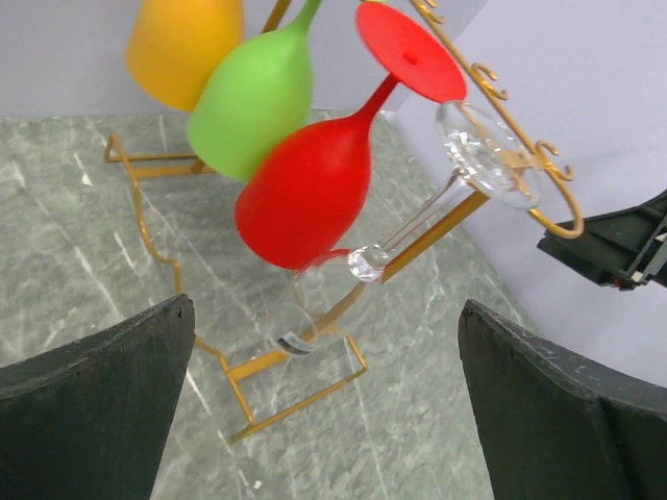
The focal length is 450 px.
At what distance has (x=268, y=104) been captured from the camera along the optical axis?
0.317 m

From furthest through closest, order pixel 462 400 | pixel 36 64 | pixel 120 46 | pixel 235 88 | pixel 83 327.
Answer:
1. pixel 462 400
2. pixel 120 46
3. pixel 36 64
4. pixel 83 327
5. pixel 235 88

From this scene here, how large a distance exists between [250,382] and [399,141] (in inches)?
23.90

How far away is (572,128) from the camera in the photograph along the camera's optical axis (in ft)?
2.416

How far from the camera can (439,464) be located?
0.530 meters

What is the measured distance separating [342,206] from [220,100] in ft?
0.389

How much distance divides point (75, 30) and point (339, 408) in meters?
0.474

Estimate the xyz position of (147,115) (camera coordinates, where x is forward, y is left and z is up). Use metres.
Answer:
(0.585, 0.240, 0.174)

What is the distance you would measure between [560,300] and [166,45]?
76.3 cm

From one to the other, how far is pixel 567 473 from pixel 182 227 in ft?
1.631

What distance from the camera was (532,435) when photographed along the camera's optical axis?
90 mm

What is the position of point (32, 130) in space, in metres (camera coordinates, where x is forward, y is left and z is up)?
(0.486, 0.322, 0.128)

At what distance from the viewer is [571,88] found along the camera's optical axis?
2.379ft

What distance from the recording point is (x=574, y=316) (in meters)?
0.800

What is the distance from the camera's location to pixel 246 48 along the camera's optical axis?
0.316 meters

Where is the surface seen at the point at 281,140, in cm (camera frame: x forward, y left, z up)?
(33.8, 3.8, 8.2)

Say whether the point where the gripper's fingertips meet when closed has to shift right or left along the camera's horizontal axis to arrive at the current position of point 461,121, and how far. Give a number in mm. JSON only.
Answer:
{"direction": "right", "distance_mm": 67}

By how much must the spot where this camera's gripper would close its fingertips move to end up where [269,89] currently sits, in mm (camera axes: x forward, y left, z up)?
(163, 42, 130)

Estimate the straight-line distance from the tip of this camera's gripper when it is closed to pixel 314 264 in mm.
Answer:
172

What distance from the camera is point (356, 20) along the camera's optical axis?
0.227m

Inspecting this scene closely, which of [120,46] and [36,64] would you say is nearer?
[36,64]

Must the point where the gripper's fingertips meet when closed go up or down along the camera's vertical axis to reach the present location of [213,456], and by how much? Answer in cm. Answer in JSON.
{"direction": "down", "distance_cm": 16.8}

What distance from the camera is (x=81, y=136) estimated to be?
1.688 ft

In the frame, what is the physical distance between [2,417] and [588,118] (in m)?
0.834

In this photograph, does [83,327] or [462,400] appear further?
[462,400]

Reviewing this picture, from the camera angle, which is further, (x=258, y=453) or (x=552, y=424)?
(x=258, y=453)

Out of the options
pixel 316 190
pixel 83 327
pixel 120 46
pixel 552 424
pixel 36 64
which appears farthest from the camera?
pixel 120 46
